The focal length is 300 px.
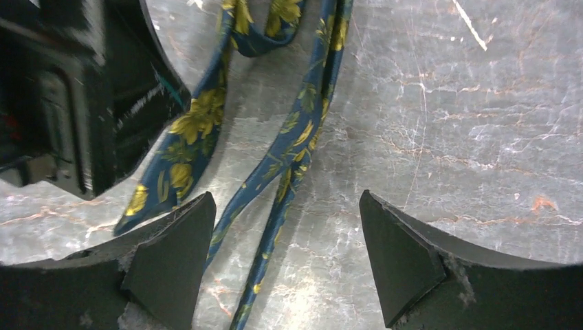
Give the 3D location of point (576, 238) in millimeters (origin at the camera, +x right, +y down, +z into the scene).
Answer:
(234, 59, 241)

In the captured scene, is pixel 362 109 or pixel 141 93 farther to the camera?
pixel 362 109

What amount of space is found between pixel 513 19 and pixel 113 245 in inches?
12.18

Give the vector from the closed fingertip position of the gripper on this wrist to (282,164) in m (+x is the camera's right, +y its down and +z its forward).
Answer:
(-0.004, -0.018, 0.058)

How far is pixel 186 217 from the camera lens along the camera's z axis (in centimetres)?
10.8

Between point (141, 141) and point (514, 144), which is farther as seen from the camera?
point (514, 144)

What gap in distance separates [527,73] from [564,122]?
4.9cm

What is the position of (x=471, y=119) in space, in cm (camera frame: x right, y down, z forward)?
(14.9, -3.8, 24.2)

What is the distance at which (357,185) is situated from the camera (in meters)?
0.25

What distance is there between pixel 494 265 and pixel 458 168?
0.21 meters

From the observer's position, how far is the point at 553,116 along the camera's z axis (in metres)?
0.24

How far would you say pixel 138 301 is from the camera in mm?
74

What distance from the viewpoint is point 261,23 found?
250 millimetres

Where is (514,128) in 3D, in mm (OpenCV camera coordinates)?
(183, -31, 240)

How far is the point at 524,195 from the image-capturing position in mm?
242

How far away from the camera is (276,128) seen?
253 millimetres

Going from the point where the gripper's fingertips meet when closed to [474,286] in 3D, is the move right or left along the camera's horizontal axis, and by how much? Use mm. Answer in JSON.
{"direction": "right", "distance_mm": 37}

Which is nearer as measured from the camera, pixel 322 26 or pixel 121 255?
pixel 121 255

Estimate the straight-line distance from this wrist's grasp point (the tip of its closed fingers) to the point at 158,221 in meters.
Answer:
0.06

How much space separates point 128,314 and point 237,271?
200 mm

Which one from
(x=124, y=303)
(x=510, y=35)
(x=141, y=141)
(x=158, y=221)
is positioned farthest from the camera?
(x=510, y=35)

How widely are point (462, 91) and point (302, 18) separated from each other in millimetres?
145

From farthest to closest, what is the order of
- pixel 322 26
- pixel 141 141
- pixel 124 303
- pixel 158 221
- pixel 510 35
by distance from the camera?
pixel 510 35 > pixel 322 26 > pixel 141 141 > pixel 158 221 > pixel 124 303

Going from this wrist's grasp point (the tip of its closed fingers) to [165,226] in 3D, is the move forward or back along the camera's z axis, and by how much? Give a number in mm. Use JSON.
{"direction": "back", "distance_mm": 51}

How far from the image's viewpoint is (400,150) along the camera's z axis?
24.7 centimetres

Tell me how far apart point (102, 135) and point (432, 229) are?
0.371 ft

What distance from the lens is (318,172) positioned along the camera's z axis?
0.827ft
